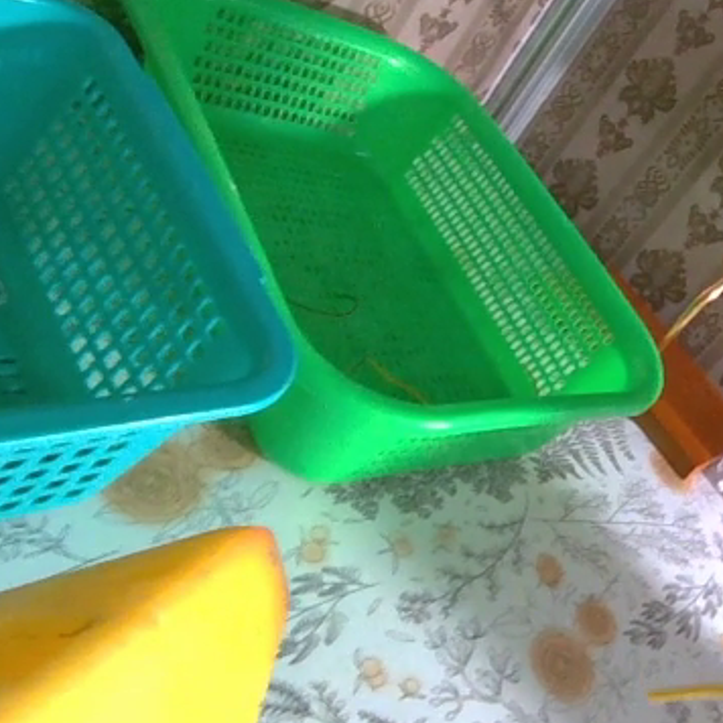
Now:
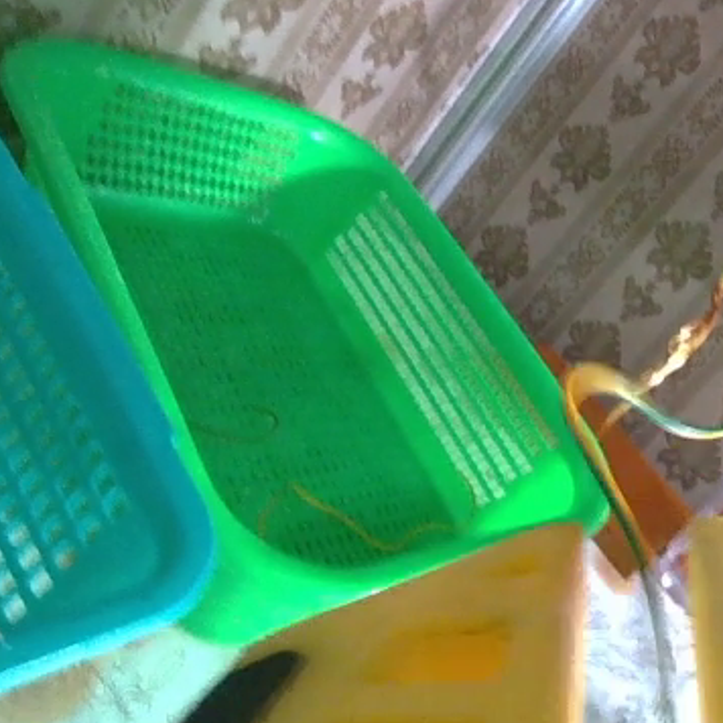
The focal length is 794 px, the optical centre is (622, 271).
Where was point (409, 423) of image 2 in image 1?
[478, 322]
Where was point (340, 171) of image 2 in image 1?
[417, 95]
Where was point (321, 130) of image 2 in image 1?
[403, 58]
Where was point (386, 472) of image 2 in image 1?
[456, 361]
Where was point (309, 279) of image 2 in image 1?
[390, 195]
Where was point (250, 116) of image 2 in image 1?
[339, 42]
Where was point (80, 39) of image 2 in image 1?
out of view
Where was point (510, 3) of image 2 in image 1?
out of view
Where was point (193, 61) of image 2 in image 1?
out of view
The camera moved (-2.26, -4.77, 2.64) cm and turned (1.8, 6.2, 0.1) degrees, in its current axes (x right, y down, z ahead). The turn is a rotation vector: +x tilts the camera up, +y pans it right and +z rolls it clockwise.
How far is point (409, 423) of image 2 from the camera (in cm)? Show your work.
Match in image 1: (478, 322)
Lens distortion: small
With the camera's turn undone = (478, 322) rotated by (-1.8, -6.2, -0.1) degrees = (387, 349)
Disparity in y = 349 - 423 = -74 px
Pixels from centre = 349 - 271 = 78 px
Depth = (focal length * move down - pixels from centre * move ahead) / disparity = (794 * (-4.77) - 78 * 2.64) / (-74) = (-3787.38 - 205.92) / (-74) = -3993.3 / (-74) = 54.0 cm
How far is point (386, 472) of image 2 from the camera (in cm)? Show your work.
Match in image 1: (456, 361)
Lens distortion: small
With the camera's turn undone = (456, 361) rotated by (-1.8, -6.2, -0.1) degrees = (363, 390)
Disparity in y = 390 - 472 = -82 px
Pixels from centre = 390 - 271 = 119 px
Depth = (focal length * move down - pixels from centre * move ahead) / disparity = (794 * (-4.77) - 119 * 2.64) / (-82) = (-3787.38 - 314.16) / (-82) = -4101.54 / (-82) = 50.0 cm
